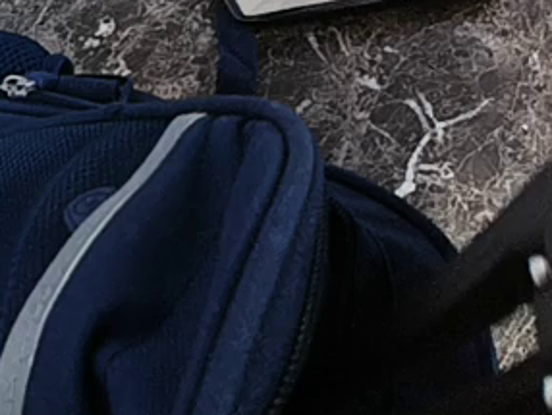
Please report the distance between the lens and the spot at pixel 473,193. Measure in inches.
14.3

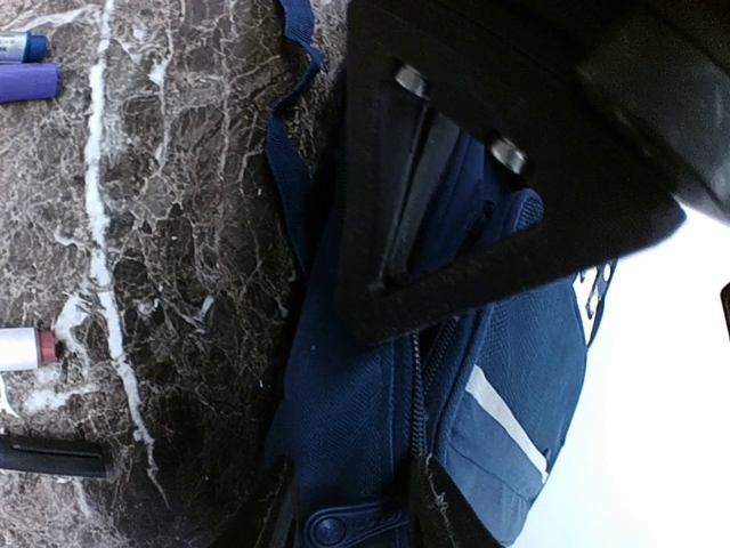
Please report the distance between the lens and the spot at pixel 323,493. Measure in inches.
3.7

